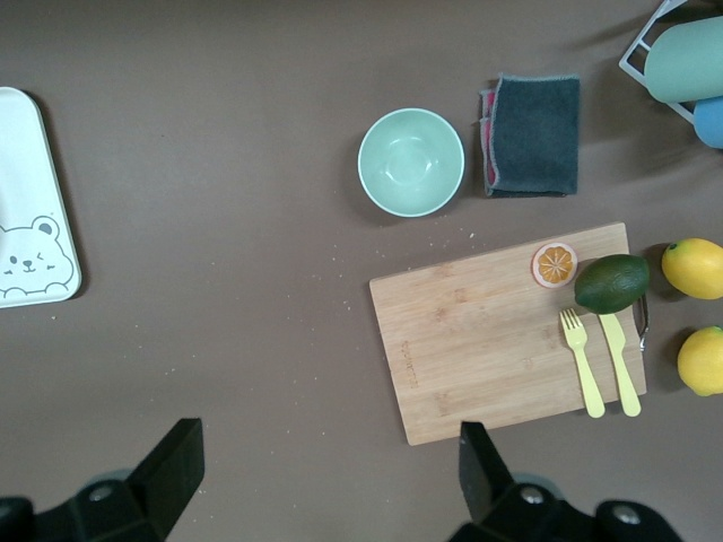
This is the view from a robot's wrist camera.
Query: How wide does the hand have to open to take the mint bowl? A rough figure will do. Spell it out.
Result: Twelve centimetres
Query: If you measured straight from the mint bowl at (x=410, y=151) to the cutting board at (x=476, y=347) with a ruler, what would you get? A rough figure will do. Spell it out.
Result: Twenty-six centimetres
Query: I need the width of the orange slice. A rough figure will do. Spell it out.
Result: Six centimetres
